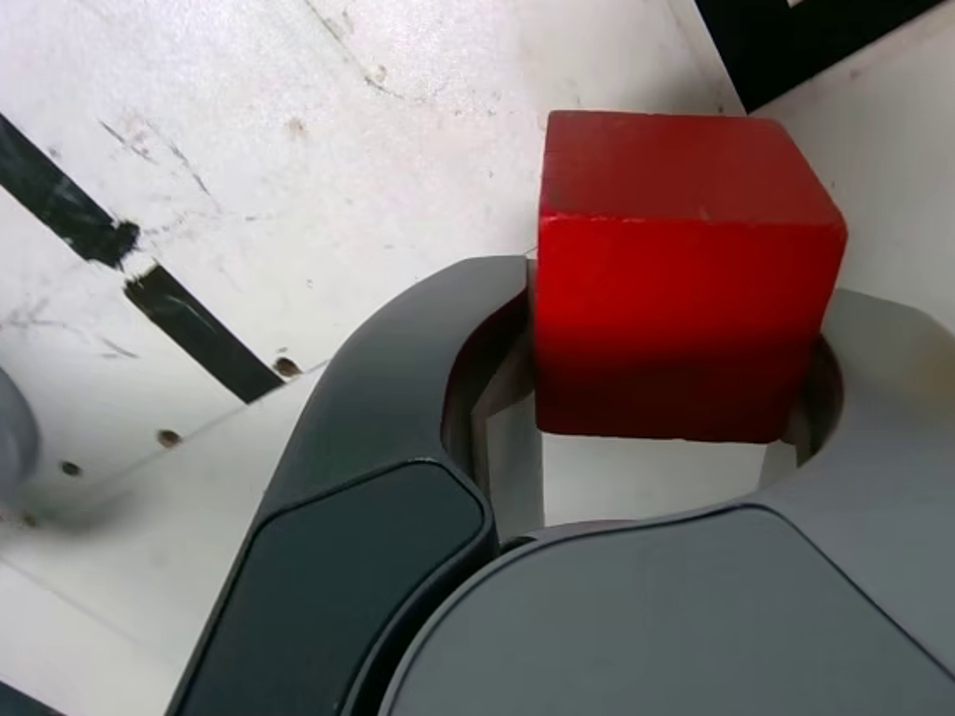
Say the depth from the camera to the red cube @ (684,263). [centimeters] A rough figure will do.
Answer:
9 centimeters.
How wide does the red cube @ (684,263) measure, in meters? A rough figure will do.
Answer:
Maybe 0.04 meters.
